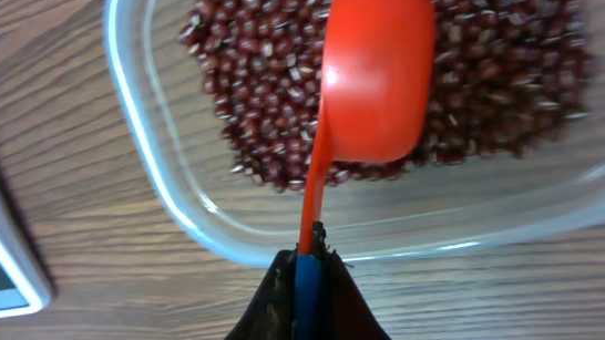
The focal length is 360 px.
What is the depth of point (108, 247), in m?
0.24
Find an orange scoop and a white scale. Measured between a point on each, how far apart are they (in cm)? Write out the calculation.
Orange scoop: pixel (379, 42), depth ≈ 9.5 cm
White scale: pixel (9, 289), depth ≈ 24.6 cm
Gap across the image ≈ 26.4 cm
Depth gap = 24.6 - 9.5 = 15.1 cm
Distance = √(gap across the image² + depth gap²) = √(26.4² + 15.1²) = 30.4 cm
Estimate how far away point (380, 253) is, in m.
0.19
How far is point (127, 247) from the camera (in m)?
0.23
